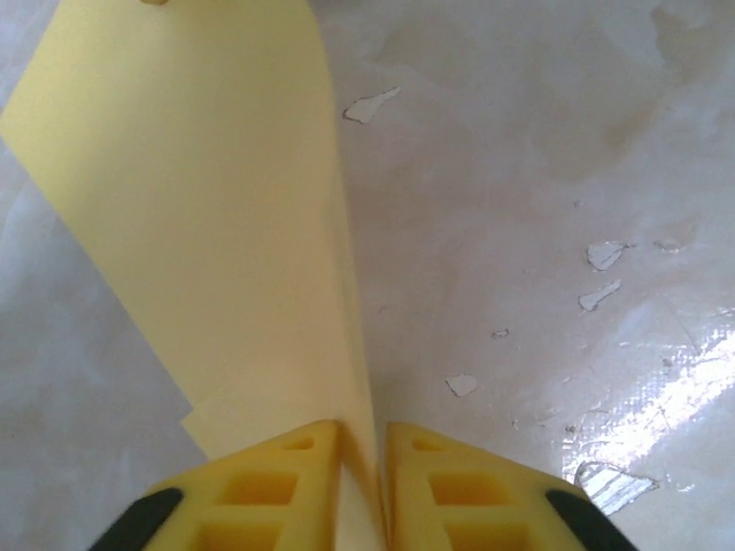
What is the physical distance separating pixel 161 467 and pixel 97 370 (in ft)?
0.120

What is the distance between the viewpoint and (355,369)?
0.398ft

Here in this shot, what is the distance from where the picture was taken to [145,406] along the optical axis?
13.7 centimetres

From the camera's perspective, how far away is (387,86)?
0.122 metres

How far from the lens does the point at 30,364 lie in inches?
5.74

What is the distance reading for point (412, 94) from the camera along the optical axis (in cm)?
12.1

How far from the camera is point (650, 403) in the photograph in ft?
0.353

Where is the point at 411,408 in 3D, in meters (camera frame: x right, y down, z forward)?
(0.014, 0.034, 0.120)

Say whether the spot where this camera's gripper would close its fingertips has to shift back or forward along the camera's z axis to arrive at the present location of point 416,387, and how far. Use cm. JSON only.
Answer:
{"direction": "forward", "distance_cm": 2.6}

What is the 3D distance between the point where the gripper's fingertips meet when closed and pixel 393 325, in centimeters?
3.6

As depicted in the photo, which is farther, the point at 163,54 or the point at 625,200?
the point at 163,54

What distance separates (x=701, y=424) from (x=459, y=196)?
79mm

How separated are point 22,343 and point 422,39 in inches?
6.13

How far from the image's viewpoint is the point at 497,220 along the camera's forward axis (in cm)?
11.6

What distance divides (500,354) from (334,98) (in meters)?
0.082

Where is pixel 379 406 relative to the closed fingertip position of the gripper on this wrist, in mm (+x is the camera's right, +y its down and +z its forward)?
(4, 0, 27)

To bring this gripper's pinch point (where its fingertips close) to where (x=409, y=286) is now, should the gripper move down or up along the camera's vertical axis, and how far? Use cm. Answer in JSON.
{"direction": "up", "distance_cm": 3.2}

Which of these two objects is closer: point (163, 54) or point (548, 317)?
point (548, 317)

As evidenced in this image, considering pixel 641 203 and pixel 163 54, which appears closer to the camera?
pixel 641 203

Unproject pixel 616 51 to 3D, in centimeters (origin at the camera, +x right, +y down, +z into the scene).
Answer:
(6.3, -5.7, 11.1)

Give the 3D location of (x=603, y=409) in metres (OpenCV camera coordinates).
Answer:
(0.060, 0.032, 0.110)

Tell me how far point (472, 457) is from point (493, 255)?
0.057 meters

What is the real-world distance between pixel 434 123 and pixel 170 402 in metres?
0.111

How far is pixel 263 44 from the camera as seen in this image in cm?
12.7

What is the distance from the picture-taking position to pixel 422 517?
59 mm
